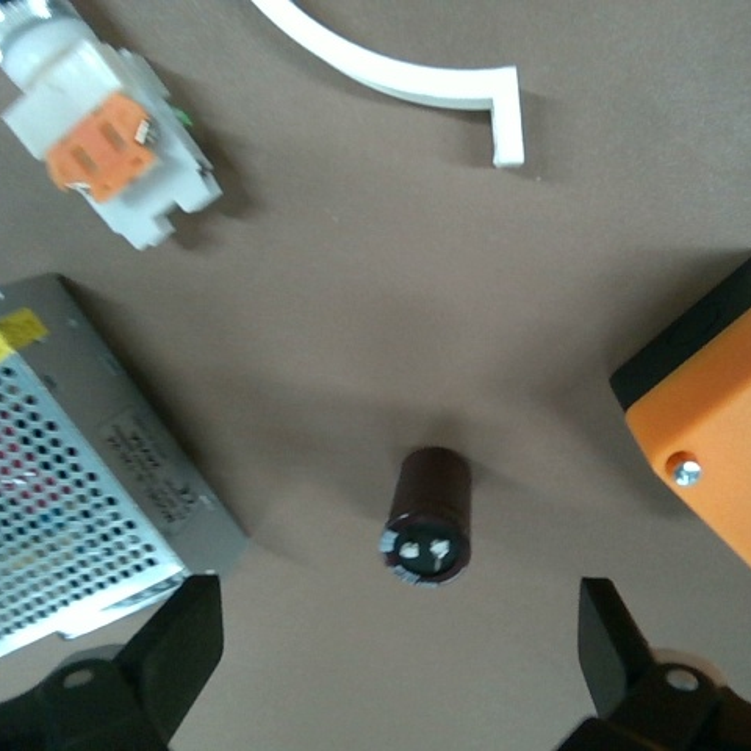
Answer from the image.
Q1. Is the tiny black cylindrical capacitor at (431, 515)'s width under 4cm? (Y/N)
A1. Y

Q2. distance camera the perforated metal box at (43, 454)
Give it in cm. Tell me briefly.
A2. Maybe 20.1cm.

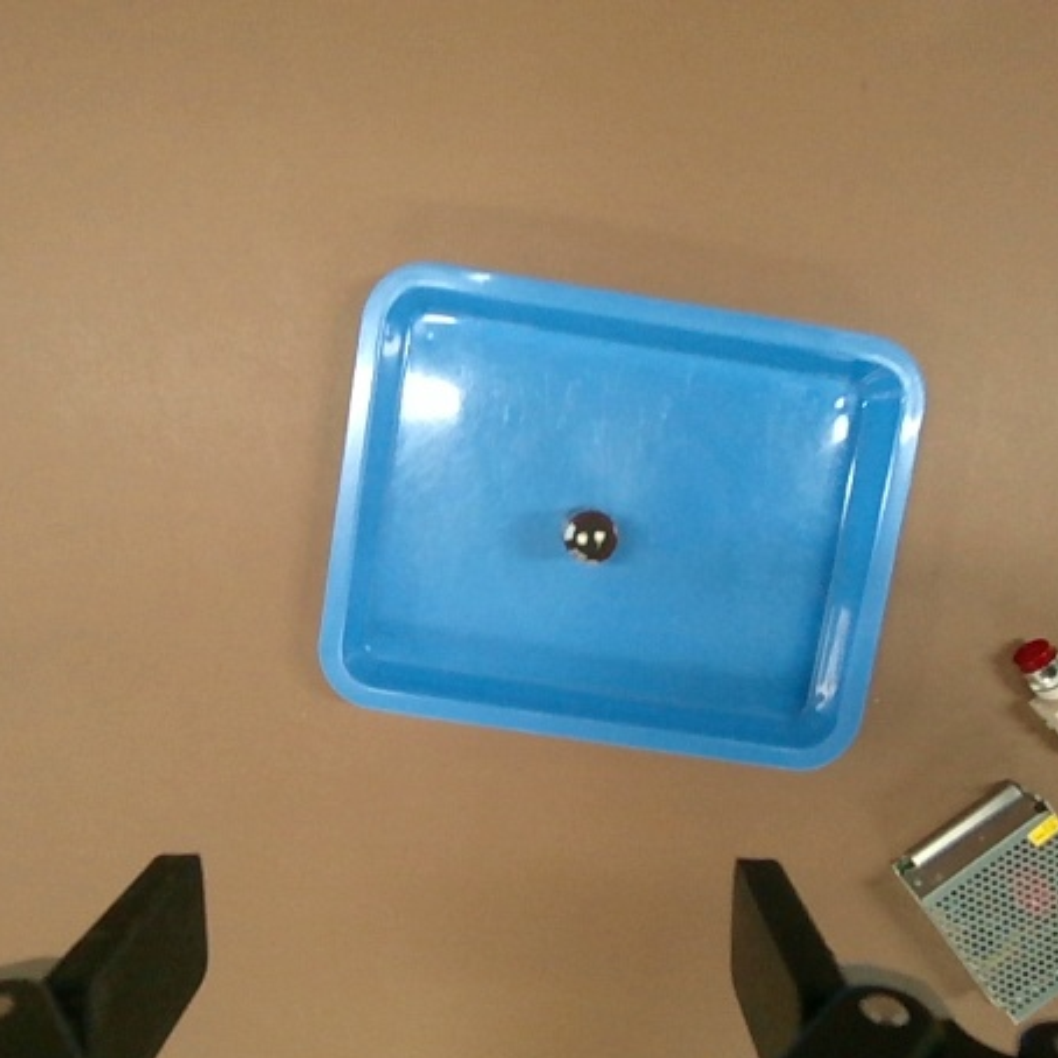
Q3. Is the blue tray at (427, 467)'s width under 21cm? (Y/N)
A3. N

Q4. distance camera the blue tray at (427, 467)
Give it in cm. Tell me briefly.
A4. Maybe 55.6cm.

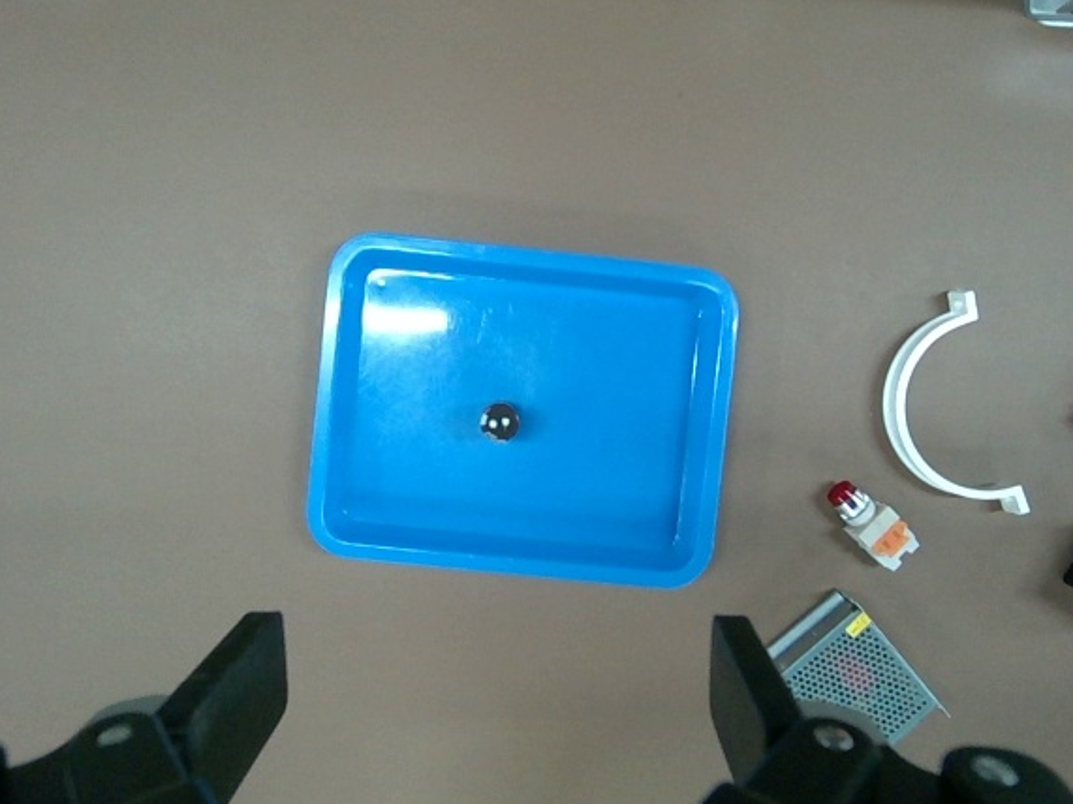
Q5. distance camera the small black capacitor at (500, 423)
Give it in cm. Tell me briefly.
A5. Maybe 56.9cm.

